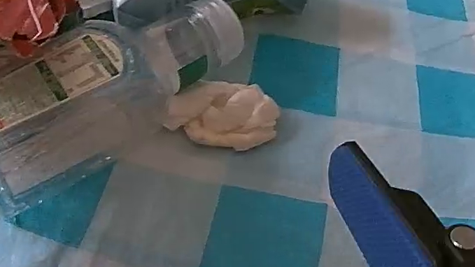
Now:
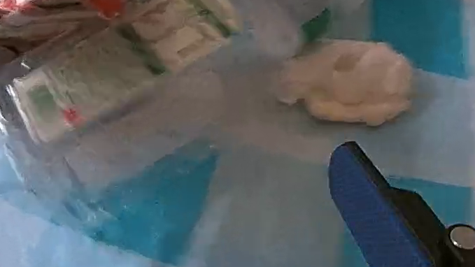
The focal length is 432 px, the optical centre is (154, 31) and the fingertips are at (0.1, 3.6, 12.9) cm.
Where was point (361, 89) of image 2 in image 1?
[231, 122]
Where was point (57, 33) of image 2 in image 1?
out of view
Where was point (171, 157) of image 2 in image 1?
[78, 165]
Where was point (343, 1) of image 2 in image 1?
[222, 51]
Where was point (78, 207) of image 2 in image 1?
[4, 200]
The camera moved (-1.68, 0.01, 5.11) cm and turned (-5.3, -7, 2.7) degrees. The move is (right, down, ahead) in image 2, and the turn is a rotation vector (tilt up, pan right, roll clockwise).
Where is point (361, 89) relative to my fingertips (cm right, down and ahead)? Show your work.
Match in image 1: (231, 122)
Lens distortion: too large to triangulate
Depth ≈ 15.7 cm
Right of the camera ≈ 8.3 cm
Down from the camera ≈ 2.3 cm
From the fingertips = (right, down, depth) − fingertips = (8.3, 2.3, 15.7) − (0.1, 3.6, 12.9) = (8.2, -1.3, 2.8) cm
Between the fingers? no
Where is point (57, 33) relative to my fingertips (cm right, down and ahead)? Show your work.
Match in image 1: out of view, so can't triangulate
Depth ≈ 15.7 cm
Right of the camera = (x − centre x) × depth ÷ focal length = (57 − 154) × 15.7 ÷ 432 = -3.5 cm
Down from the camera = (y − centre y) × depth ÷ focal length = (33 − 31) × 15.7 ÷ 432 = 0.1 cm
From the fingertips = (right, down, depth) − fingertips = (-3.5, 0.1, 15.7) − (0.1, 3.6, 12.9) = (-3.6, -3.5, 2.8) cm
Between the fingers? no
